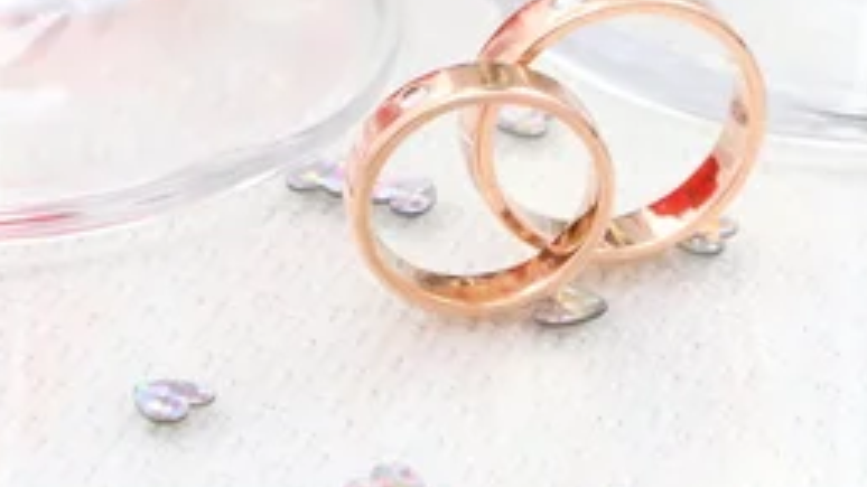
Operator: i need the depth for the pair of gold rings
Round it.
Robot: 15 inches
